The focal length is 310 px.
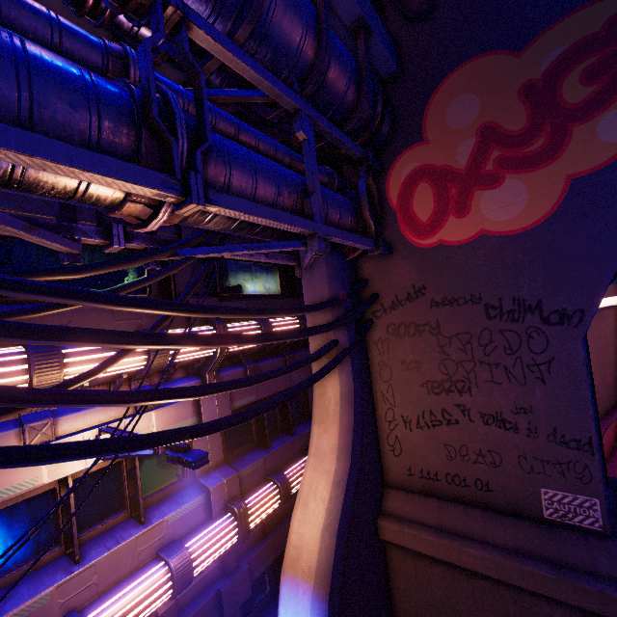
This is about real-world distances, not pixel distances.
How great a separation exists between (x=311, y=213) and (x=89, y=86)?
10.5ft

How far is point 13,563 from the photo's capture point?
5.34 m

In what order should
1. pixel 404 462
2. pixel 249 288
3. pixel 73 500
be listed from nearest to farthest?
pixel 73 500, pixel 404 462, pixel 249 288

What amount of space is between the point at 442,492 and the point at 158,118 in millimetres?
9254

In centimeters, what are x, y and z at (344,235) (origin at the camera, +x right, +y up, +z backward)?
(70, 142, -602)

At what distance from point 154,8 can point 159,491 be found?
8796 millimetres

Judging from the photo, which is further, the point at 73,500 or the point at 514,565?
the point at 514,565

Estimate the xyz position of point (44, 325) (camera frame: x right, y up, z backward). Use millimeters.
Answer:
(-2285, -146, -2674)

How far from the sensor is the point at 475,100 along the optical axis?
6.82m

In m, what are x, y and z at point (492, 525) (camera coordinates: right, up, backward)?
(4.07, -4.82, -6.84)

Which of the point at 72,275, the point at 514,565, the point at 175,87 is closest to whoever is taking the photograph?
the point at 72,275

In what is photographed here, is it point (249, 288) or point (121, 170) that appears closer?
point (121, 170)

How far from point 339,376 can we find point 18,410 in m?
5.54

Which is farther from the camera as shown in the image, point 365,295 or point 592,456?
point 365,295

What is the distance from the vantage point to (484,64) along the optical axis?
670 cm

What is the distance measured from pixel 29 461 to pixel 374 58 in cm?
928

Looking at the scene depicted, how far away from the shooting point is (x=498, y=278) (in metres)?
6.72

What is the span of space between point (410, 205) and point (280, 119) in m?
3.86

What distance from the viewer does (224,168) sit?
4098 mm

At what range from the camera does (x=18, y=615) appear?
4.83 metres

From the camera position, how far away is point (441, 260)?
7402mm

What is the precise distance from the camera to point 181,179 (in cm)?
325

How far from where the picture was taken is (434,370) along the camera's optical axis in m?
7.61
